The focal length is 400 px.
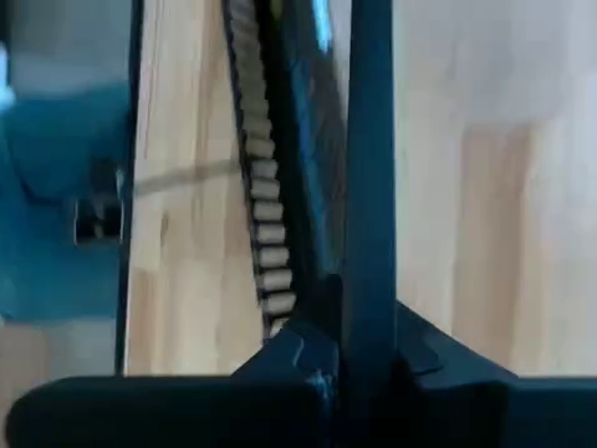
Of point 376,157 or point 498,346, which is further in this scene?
point 498,346

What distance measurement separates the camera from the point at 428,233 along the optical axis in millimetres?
212

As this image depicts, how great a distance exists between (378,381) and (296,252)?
0.592 ft

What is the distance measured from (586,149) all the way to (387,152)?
0.470 feet

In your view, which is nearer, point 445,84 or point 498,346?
point 498,346

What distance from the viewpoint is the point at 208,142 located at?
1.092ft

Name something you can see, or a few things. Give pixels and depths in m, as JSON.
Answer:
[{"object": "black strip", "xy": [368, 148], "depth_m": 0.076}]

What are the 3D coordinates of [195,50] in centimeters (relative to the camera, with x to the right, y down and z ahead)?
(-8.8, -15.0, 35.0)

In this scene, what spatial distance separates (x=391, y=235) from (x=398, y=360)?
0.070 ft

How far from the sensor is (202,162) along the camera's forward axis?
0.34 m

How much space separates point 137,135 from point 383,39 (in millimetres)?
373

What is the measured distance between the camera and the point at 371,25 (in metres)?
0.08

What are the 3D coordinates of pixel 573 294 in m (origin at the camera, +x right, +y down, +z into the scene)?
(0.119, 0.030, 0.169)

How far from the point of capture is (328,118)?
9.44 inches

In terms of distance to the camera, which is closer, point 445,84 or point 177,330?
point 445,84

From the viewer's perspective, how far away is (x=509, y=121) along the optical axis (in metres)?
0.19

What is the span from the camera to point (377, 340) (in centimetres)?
6.7

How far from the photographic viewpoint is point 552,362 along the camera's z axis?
173 mm
